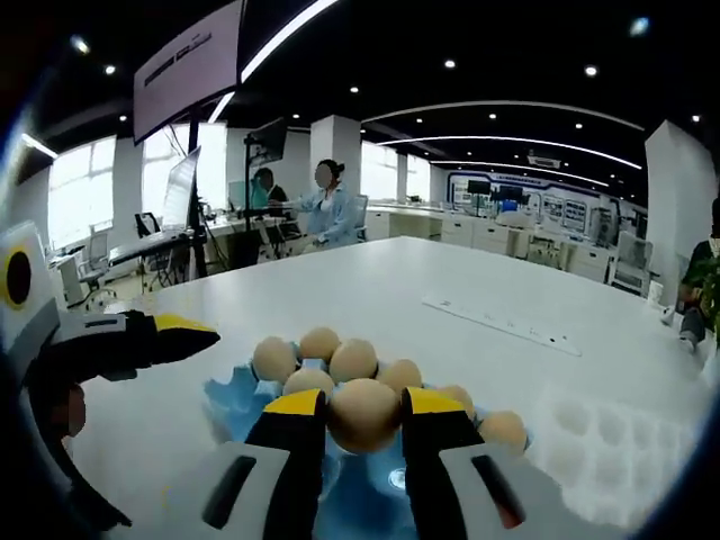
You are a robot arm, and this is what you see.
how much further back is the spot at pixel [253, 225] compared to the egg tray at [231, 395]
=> 5.6 feet
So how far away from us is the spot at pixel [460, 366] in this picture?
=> 0.8 feet
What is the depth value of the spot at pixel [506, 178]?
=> 18.0 feet
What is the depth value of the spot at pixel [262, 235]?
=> 6.7 feet
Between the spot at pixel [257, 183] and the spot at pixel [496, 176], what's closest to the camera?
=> the spot at pixel [257, 183]
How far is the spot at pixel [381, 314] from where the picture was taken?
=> 1.2 feet
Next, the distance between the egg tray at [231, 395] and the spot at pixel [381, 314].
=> 0.9 feet
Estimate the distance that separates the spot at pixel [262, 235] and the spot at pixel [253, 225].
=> 0.6 feet
